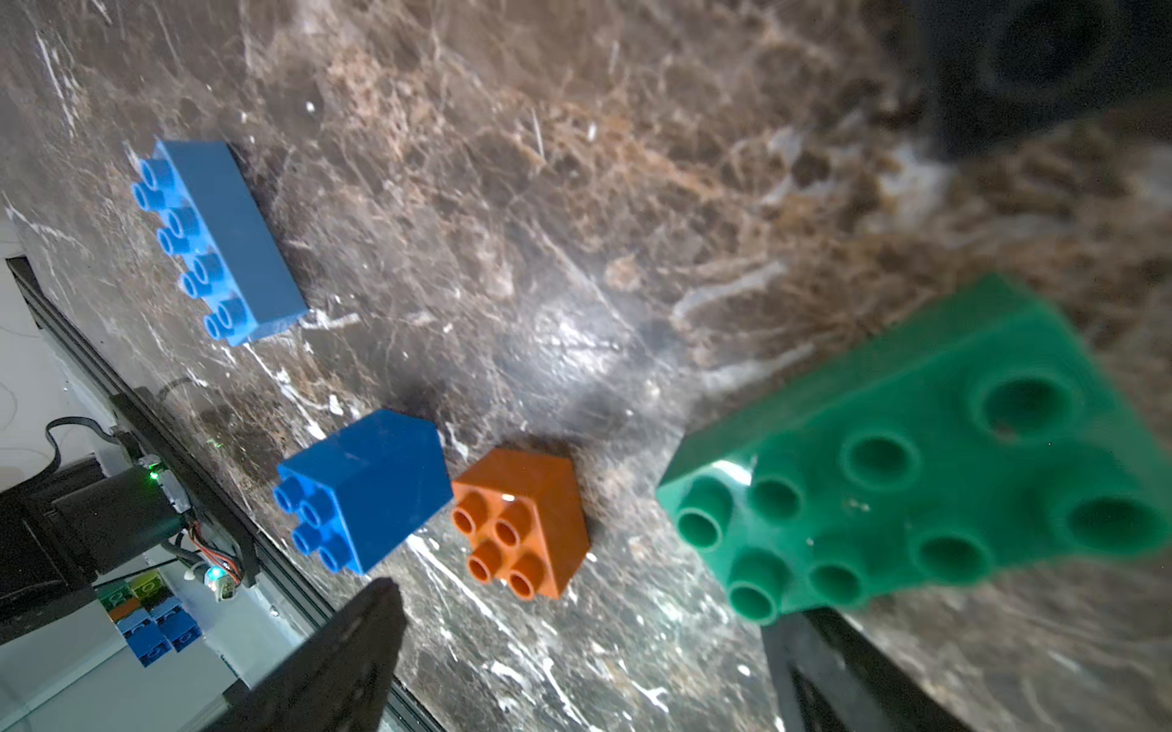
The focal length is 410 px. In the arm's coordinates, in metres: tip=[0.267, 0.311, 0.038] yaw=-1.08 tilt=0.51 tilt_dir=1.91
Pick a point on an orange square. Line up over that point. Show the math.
Orange square: pixel (519, 523)
Going straight down, the gripper lands at: (633, 521)
Error right in the picture ≈ -0.023 m
Error up in the picture ≈ 0.006 m
Picture right, in the arm's axes = (cos(yaw), sin(yaw)) = (cos(-1.08), sin(-1.08)) = (0.471, -0.882)
Picture up, in the arm's axes = (-sin(yaw), cos(yaw)) = (0.882, 0.471)
Move = error right × picture right + error up × picture up = -0.023 × (0.471, -0.882) + 0.006 × (0.882, 0.471) = (-0.006, 0.023) m
Goal = tip + move = (0.267, 0.311) + (-0.006, 0.023) = (0.261, 0.334) m
Length of the move = √((-0.006)² + 0.023²) = 0.024 m
Lined up before the move (within 0.02 m)? 0.024 ≥ 0.02, so no
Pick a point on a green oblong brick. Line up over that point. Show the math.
Green oblong brick: pixel (920, 457)
Going straight down, the gripper lands at: (633, 521)
Error right in the picture ≈ 0.050 m
Error up in the picture ≈ 0.051 m
Picture right, in the arm's axes = (cos(yaw), sin(yaw)) = (cos(-1.08), sin(-1.08)) = (0.471, -0.882)
Picture up, in the arm's axes = (-sin(yaw), cos(yaw)) = (0.882, 0.471)
Move = error right × picture right + error up × picture up = 0.050 × (0.471, -0.882) + 0.051 × (0.882, 0.471) = (0.069, -0.020) m
Goal = tip + move = (0.267, 0.311) + (0.069, -0.020) = (0.336, 0.291) m
Length of the move = √(0.069² + (-0.020)²) = 0.072 m
Lined up before the move (within 0.02 m)? 0.072 ≥ 0.02, so no
